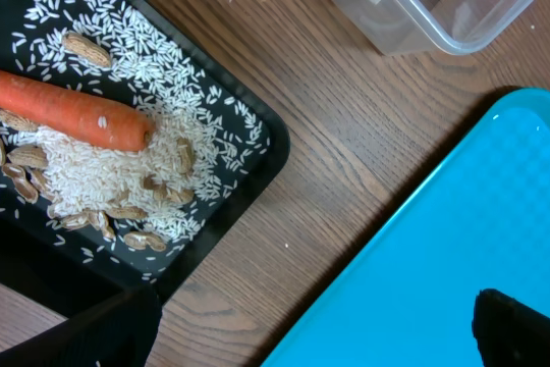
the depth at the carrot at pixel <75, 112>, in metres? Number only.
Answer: 0.196
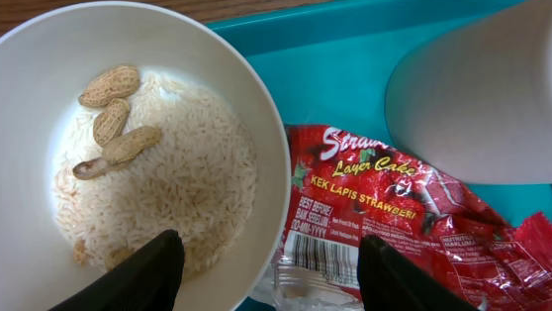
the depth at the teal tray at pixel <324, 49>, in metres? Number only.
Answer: 0.162
